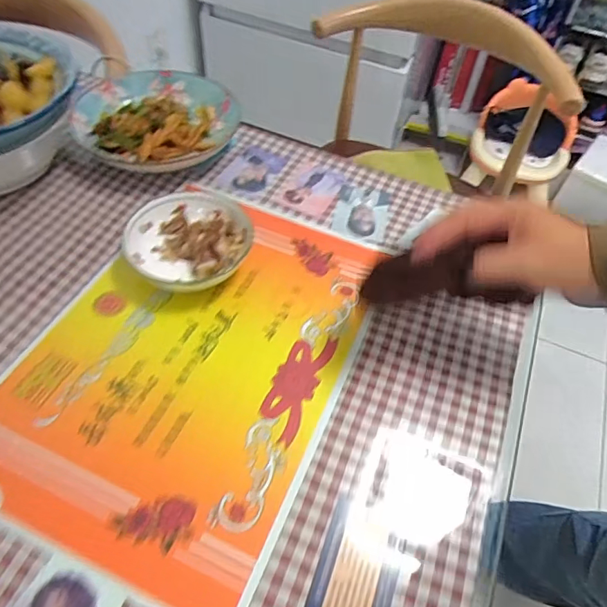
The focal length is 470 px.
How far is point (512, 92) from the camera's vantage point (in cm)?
157.1

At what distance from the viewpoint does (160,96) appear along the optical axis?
2.035 feet

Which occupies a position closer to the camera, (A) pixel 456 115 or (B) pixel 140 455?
(B) pixel 140 455

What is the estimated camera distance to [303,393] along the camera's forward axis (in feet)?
1.333

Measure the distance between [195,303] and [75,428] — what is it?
149 mm

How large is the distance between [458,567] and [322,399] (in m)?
0.157

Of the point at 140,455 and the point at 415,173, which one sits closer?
the point at 140,455

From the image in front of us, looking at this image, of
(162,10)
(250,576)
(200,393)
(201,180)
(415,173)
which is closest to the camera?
(250,576)

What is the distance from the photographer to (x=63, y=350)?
407mm

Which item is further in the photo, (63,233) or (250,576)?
(63,233)

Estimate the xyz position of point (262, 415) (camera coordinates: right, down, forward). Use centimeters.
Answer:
(-3.4, 9.3, 39.2)

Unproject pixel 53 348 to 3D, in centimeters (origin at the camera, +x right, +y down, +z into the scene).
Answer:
(-21.6, 3.9, 40.6)

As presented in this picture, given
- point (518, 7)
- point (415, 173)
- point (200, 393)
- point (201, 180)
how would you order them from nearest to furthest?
point (200, 393)
point (201, 180)
point (415, 173)
point (518, 7)

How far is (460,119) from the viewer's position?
1804 millimetres

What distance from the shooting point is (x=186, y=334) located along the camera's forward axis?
431 mm

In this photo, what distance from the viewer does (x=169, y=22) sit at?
171.2cm

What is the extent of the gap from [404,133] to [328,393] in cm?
157.4

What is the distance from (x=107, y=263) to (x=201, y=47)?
152.3 cm

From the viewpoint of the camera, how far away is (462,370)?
43.0cm

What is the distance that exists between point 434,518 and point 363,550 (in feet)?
0.196

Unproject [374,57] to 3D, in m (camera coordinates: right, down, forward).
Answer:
(0.216, -0.753, 1.435)

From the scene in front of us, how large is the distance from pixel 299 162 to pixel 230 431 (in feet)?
1.165

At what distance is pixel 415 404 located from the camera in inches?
16.00
